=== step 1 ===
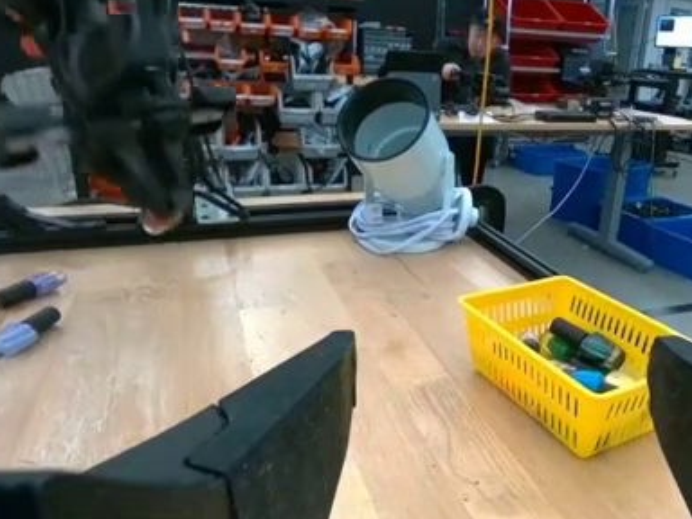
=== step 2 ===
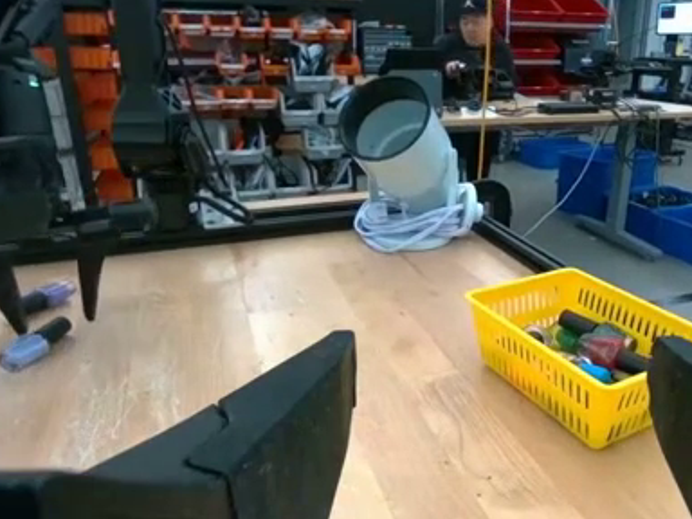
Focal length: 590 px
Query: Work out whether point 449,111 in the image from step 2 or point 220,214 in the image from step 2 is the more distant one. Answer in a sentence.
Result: Point 449,111 in the image from step 2 is the farther one.
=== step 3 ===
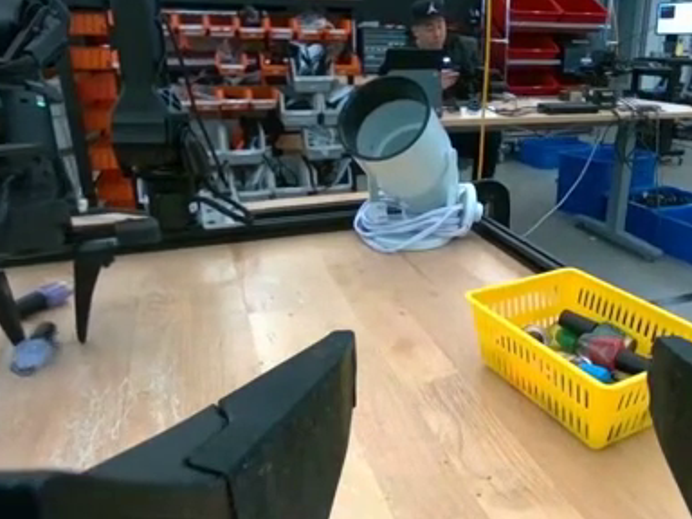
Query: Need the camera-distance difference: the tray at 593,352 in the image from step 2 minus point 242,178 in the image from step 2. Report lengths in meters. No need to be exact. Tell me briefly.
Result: -1.9 metres.
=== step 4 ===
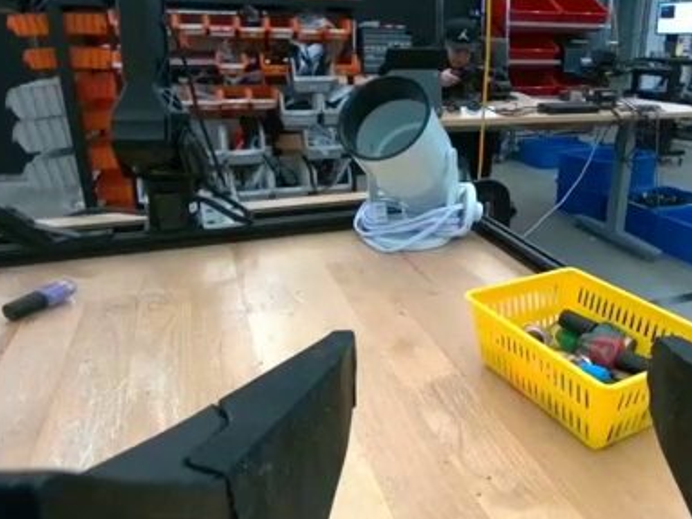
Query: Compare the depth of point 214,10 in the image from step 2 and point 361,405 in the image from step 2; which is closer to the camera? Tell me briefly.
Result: I'd say point 361,405 in the image from step 2.
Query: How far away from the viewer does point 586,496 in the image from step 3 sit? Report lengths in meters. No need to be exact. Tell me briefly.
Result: Depth: 0.3 metres.
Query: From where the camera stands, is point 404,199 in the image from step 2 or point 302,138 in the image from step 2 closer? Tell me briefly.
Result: That would be point 404,199 in the image from step 2.
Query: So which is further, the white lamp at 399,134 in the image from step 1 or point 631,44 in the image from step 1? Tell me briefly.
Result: Point 631,44 in the image from step 1 lies farther out.
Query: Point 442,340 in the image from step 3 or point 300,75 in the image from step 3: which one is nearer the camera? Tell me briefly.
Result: Point 442,340 in the image from step 3.
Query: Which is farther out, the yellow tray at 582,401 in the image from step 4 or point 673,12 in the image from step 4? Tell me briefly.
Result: Point 673,12 in the image from step 4, by depth.
